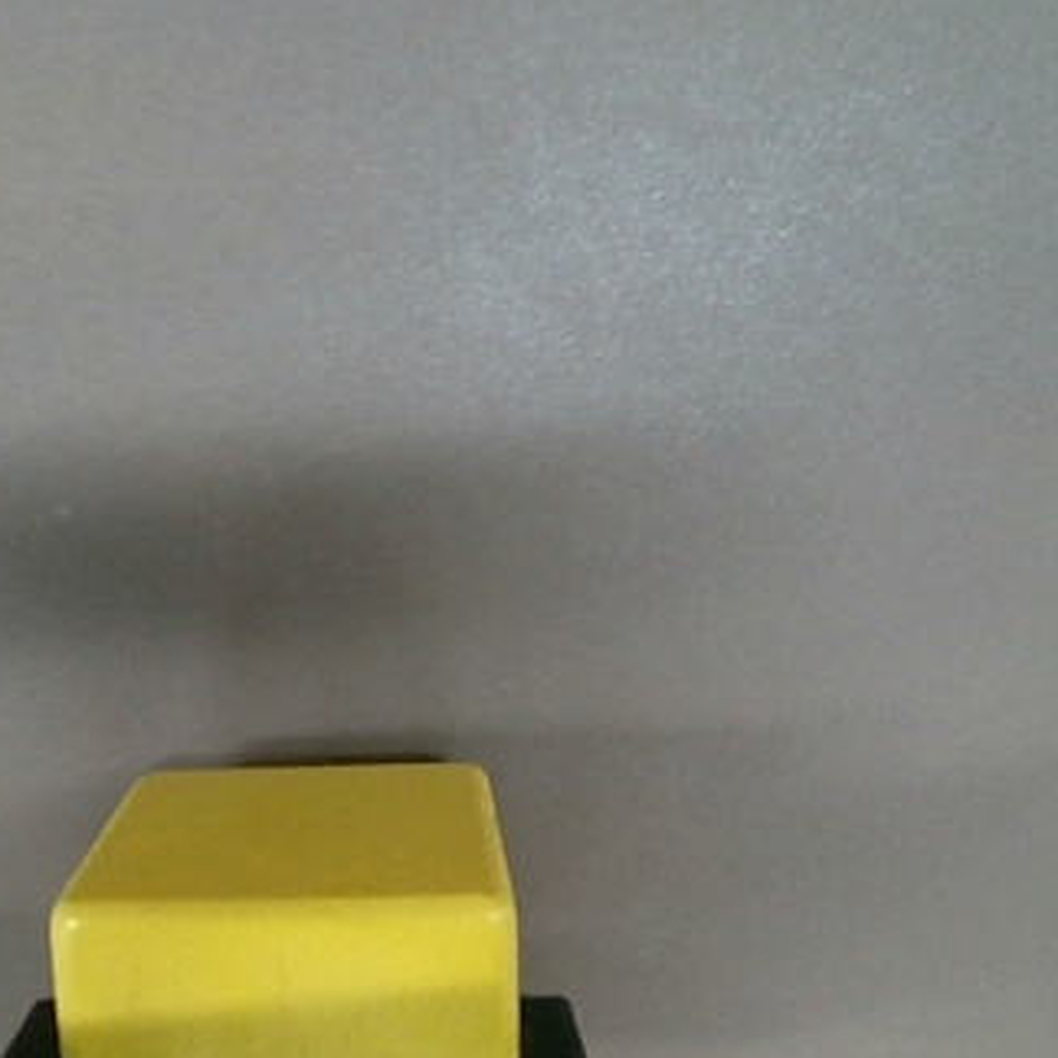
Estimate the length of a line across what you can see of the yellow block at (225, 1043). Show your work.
Physical size ≈ 4.8 cm
Edges: (62, 1047), (514, 1037)
Apparent size = √((514 − 62)² + (1047 − 1037)²) = 452 px
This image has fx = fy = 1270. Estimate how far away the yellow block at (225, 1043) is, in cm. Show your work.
Distance from the camera = focal length × physical size / apparent size = 1270 × 4.8 / 452 = 13.5 cm
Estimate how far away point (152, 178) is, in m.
0.177
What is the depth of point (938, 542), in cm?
18.1
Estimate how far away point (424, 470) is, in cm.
18.2
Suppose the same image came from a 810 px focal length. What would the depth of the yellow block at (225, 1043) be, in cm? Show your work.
Distance from the camera = focal length × physical size / apparent size = 810 × 4.8 / 452 = 8.6 cm
